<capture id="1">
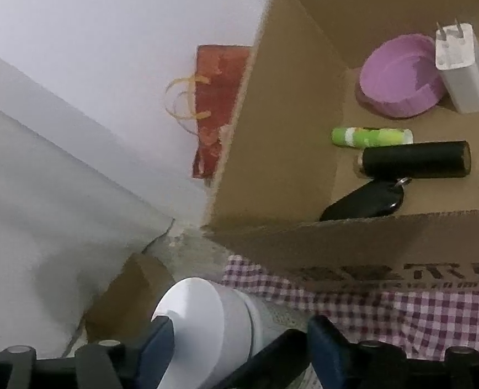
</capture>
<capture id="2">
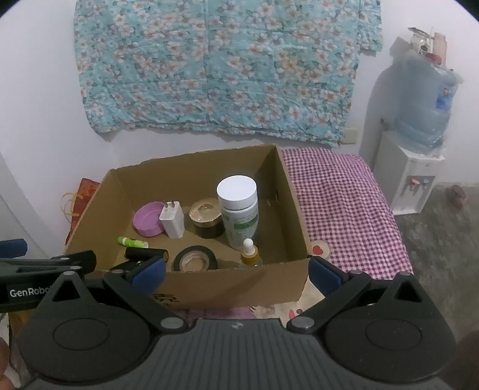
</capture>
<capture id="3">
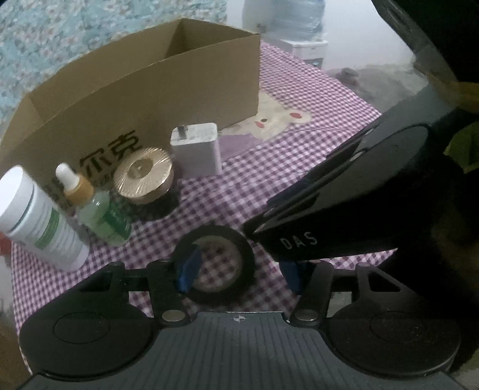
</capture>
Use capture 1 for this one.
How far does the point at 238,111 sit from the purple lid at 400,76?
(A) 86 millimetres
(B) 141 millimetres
B
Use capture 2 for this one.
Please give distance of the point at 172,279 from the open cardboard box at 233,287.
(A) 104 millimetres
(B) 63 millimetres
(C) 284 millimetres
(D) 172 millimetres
B
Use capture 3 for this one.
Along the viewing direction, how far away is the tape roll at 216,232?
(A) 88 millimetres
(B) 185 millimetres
B
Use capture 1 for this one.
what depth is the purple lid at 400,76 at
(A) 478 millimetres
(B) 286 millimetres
B
